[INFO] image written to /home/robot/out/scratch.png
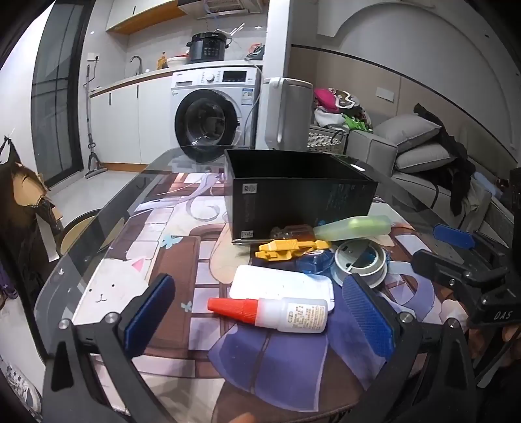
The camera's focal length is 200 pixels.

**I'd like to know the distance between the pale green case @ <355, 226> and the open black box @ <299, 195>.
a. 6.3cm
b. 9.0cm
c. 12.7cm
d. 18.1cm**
a. 6.3cm

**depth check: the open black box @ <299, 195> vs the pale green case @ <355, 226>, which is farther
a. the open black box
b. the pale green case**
a. the open black box

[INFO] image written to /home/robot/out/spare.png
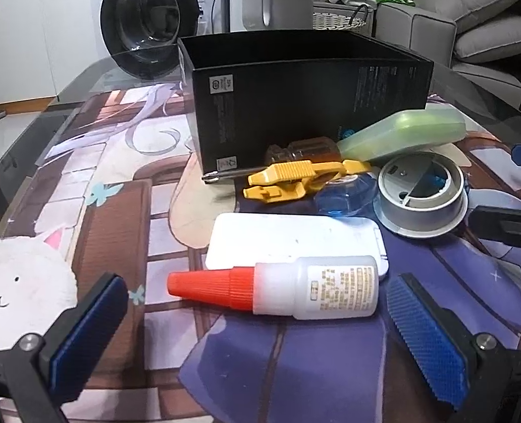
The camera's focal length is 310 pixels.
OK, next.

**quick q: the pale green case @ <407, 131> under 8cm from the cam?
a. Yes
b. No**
b. No

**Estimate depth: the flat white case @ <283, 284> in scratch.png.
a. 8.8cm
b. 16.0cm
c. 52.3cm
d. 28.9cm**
b. 16.0cm

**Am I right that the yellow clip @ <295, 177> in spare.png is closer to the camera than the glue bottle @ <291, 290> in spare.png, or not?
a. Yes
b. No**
b. No

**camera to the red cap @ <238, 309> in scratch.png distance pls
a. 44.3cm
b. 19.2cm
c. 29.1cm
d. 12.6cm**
d. 12.6cm

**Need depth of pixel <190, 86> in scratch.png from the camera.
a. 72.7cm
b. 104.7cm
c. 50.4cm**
b. 104.7cm

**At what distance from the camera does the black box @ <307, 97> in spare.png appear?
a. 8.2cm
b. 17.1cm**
b. 17.1cm

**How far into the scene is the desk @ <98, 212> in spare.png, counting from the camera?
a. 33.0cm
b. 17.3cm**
b. 17.3cm

